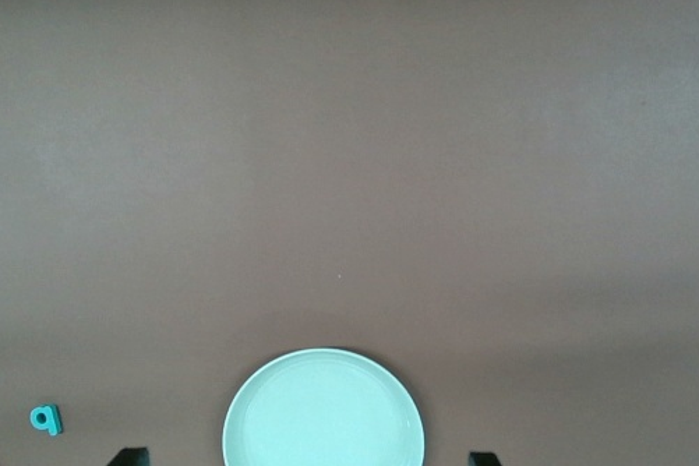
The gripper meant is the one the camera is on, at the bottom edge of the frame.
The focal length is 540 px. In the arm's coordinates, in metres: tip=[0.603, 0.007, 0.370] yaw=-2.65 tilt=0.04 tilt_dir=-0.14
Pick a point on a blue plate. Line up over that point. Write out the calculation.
Blue plate: pixel (322, 436)
Where the gripper would land: (346, 292)
Gap right in the image ≈ -0.025 m
Gap up in the image ≈ -0.148 m
Image right, in the arm's axes = (cos(yaw), sin(yaw)) = (cos(-2.65), sin(-2.65)) = (-0.882, -0.472)
Image up, in the arm's axes = (-sin(yaw), cos(yaw)) = (0.472, -0.882)
Move = gap right · image right + gap up · image up = -0.025 · (-0.882, -0.472) + (-0.148) · (0.472, -0.882) = (-0.048, 0.142) m
Target = tip + move = (0.603, 0.007) + (-0.048, 0.142) = (0.555, 0.149) m
Length of the move = √((-0.048)² + 0.142²) = 0.150 m
Already lined up (within 0.02 m)? 0.150 ≥ 0.02, so no
